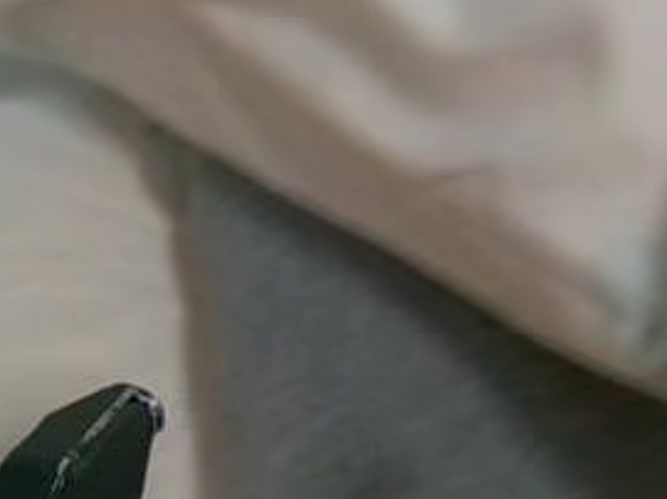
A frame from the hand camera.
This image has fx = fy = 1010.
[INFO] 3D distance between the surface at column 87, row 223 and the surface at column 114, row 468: 26.5 cm
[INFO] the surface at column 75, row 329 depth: 33.4 cm
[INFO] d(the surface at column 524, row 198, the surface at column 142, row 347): 17.7 cm
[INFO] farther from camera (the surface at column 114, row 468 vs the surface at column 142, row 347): the surface at column 142, row 347
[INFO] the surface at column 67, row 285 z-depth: 34.4 cm
